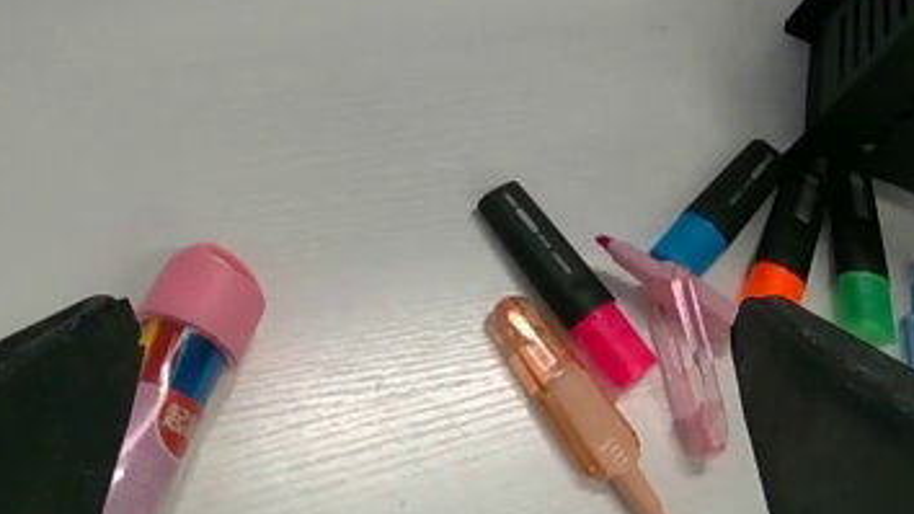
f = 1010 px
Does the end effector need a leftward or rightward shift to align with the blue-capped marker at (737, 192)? To line up with the blue-capped marker at (737, 192), the gripper must shift right.
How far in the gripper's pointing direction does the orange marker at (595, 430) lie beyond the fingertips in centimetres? Along the gripper's pointing direction, the orange marker at (595, 430) lies ahead of the fingertips by 10.8 cm.
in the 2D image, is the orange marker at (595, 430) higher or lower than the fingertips The orange marker at (595, 430) is lower in the 2D image.
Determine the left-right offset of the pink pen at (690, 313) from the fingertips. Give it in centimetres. The side-to-side move that centers the gripper on the pink pen at (690, 313) is 10.4 cm right.
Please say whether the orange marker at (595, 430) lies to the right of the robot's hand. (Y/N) Y
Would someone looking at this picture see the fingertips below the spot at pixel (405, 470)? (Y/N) N.
